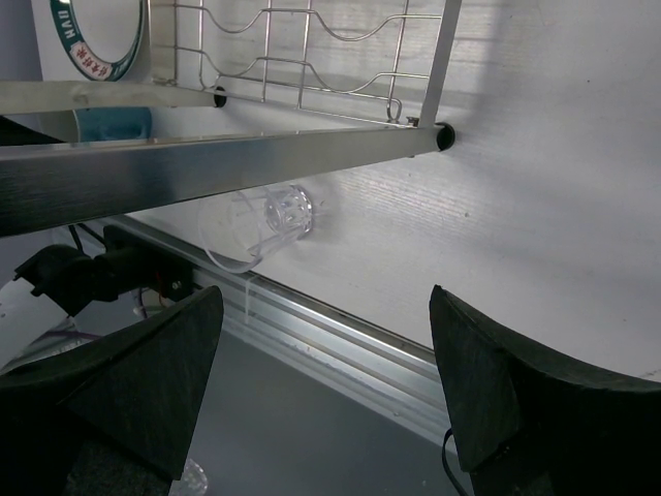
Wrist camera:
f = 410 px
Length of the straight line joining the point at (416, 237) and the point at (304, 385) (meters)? 0.250 m
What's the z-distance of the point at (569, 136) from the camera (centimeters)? 28.6 cm
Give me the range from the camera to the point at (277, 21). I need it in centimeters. 38.7 cm
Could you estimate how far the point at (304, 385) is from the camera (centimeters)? 50.0 cm
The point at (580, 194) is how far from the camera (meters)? 0.291 m
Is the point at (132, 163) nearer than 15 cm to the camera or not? yes
